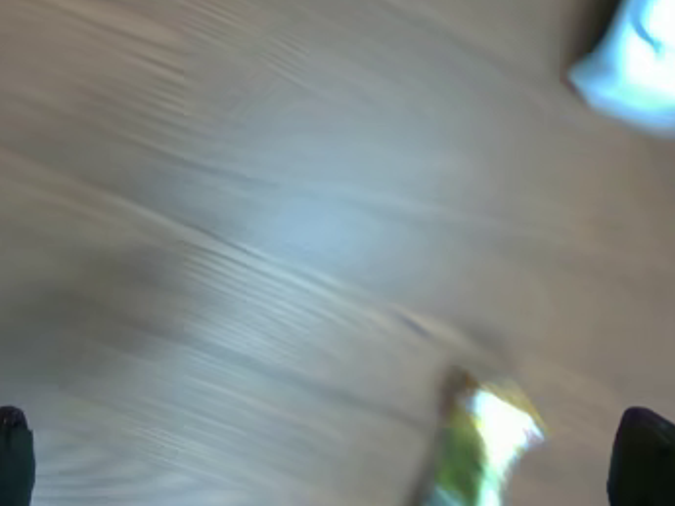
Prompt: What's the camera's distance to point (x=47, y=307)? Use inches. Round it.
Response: 16 inches from the camera.

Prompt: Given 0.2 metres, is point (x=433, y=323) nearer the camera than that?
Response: No.

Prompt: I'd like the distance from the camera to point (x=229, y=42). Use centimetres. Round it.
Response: Roughly 44 centimetres from the viewpoint.

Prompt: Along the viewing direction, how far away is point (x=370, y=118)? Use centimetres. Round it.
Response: Its depth is about 47 centimetres.

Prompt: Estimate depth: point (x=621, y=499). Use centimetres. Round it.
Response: About 10 centimetres.

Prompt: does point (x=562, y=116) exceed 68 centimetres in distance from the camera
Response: No.

